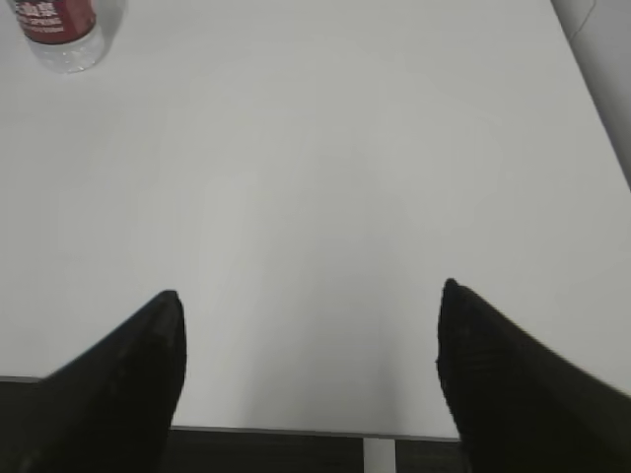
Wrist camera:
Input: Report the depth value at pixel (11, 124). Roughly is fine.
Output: 41 cm
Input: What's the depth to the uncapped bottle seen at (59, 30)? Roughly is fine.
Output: 43 cm
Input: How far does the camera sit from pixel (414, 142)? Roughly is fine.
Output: 43 cm
